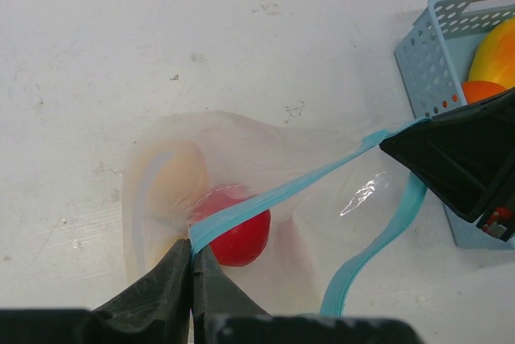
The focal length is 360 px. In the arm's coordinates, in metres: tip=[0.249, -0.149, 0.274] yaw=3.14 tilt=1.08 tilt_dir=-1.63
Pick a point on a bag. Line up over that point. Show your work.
Bag: pixel (227, 164)
Spot straight below the gripper: (180, 266)
Error right in the image: about 0.053 m
Error up in the image: about 0.118 m
Image right, in the arm's axes = (cos(yaw), sin(yaw)) = (cos(3.14), sin(3.14)) = (-1.000, 0.002)
Image up, in the arm's axes = (-sin(yaw), cos(yaw)) = (-0.002, -1.000)
Move = error right * image right + error up * image up = 0.053 * (-1.000, 0.002) + 0.118 * (-0.002, -1.000) = (-0.053, -0.118) m
Goal = tip + move = (0.249, -0.149) + (-0.053, -0.118) = (0.196, -0.267) m
Length of the move = sqrt((-0.053)^2 + (-0.118)^2) = 0.129 m
Lined up before moving (within 0.02 m)? 0.129 >= 0.02, so no
